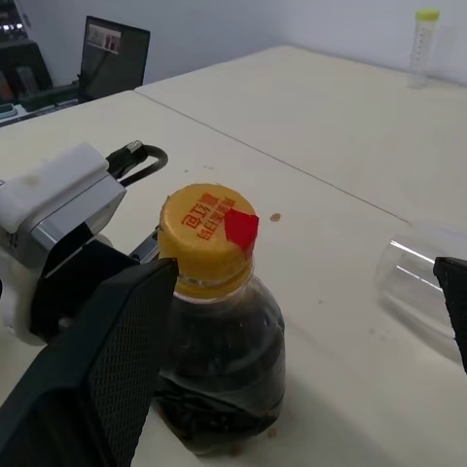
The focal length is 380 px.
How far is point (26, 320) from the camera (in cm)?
16.7
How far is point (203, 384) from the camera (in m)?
0.136
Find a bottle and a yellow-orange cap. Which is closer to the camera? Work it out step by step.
Bottle: pixel (221, 379), depth ~ 13.5 cm
Yellow-orange cap: pixel (215, 267), depth ~ 10.8 cm
Depths: 10.8 < 13.5
Closer: yellow-orange cap
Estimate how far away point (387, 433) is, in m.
0.220
